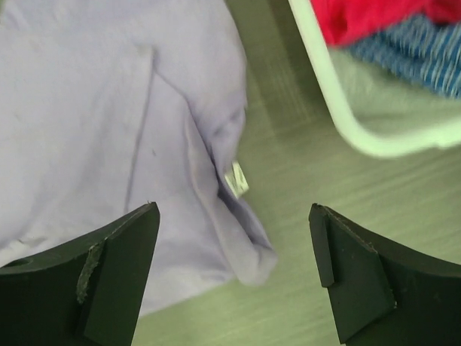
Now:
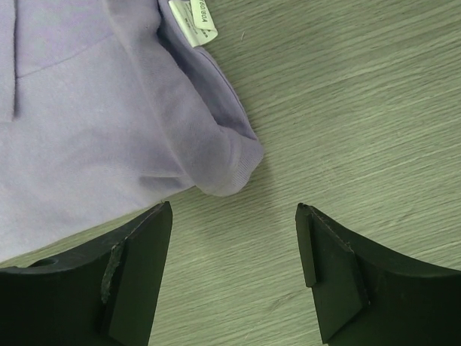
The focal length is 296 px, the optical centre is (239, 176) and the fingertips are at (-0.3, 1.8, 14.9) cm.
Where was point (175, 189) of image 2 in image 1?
[220, 282]
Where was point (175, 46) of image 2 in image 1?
[227, 199]
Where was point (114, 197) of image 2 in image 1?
[180, 288]
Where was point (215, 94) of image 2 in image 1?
[248, 223]
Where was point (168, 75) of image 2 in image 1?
[224, 214]
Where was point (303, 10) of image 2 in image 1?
[299, 172]
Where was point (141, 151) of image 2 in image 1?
[201, 257]
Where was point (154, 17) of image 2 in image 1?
[217, 186]
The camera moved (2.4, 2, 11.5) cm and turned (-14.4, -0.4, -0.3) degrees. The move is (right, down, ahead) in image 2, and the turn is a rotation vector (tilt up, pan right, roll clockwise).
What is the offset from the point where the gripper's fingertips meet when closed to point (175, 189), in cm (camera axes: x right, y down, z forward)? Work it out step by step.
In image 1: (220, 282)
Lens distortion: small
With the camera's turn undone = (220, 282) rotated by (14.4, 0.4, 0.3) degrees = (223, 203)
Shift in x = 223 - 175 = 48 px
Pixels from centre = 223 - 239 = -16 px
Depth = (focal length · move right - pixels from centre · move ahead) / shift = (296 · 2.4 - (-16) · 11.5) / 48 = (710.4 - (-184)) / 48 = 894.4 / 48 = 18.6 cm
Right of the camera = (x - centre x) · depth / focal length = (175 - 239) · 18.6 / 296 = -4.0 cm
Down from the camera = (y - centre y) · depth / focal length = (189 - 176) · 18.6 / 296 = 0.8 cm
From the fingertips = (right, down, depth) - fingertips = (-4.0, 0.8, 18.6) - (-0.3, 1.8, 14.9) = (-3.7, -1.0, 3.7) cm
Is that point where the fingertips would close? no
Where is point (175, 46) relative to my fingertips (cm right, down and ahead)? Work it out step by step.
In image 1: (227, 199)
Lens distortion: small
With the camera's turn undone = (227, 199) rotated by (14.4, 0.4, 0.3) degrees = (229, 124)
Shift in y = 124 - 46 = 78 px
Pixels from centre = 124 - 176 = -52 px
Depth = (focal length · move down - pixels from centre · move ahead) / shift = (296 · 2 - (-52) · 11.5) / 78 = (592 - (-598)) / 78 = 1190 / 78 = 15.3 cm
Right of the camera = (x - centre x) · depth / focal length = (175 - 239) · 15.3 / 296 = -3.3 cm
Down from the camera = (y - centre y) · depth / focal length = (46 - 176) · 15.3 / 296 = -6.7 cm
From the fingertips = (right, down, depth) - fingertips = (-3.3, -6.7, 15.3) - (-0.3, 1.8, 14.9) = (-3.0, -8.5, 0.4) cm
Is that point where the fingertips would close? no
